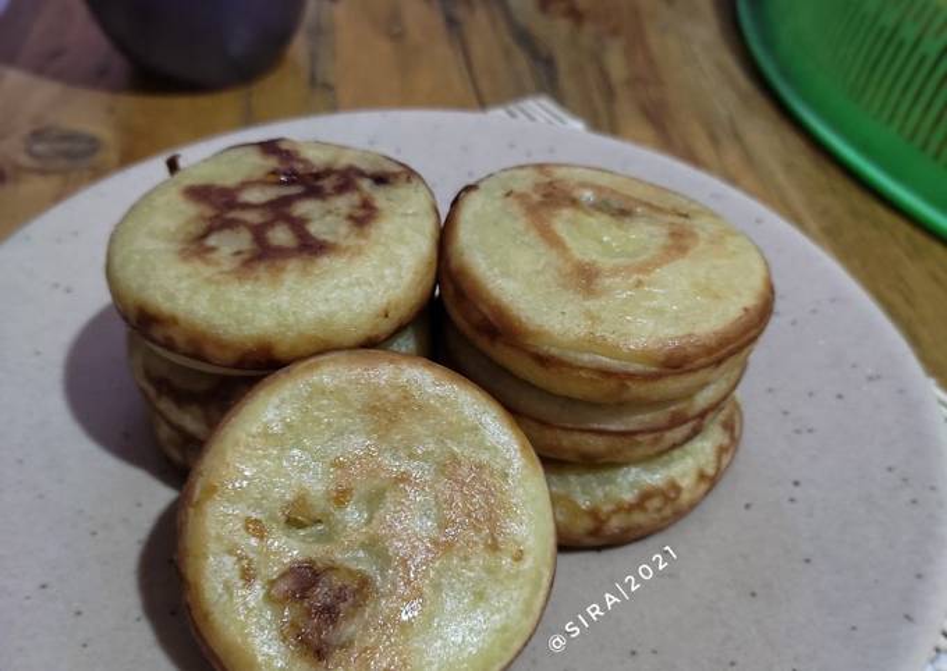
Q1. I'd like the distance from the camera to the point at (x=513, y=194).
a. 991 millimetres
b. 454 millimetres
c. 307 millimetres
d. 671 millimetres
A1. c

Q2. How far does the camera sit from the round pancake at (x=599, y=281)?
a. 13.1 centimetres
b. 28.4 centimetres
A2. b

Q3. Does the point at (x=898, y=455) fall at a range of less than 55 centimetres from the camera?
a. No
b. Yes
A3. b

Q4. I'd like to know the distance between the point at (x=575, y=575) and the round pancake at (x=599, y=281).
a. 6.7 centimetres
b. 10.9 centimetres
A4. a

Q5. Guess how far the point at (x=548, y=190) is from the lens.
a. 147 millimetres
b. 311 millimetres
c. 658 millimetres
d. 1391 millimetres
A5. b

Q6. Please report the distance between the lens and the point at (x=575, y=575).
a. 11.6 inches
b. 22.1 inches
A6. a

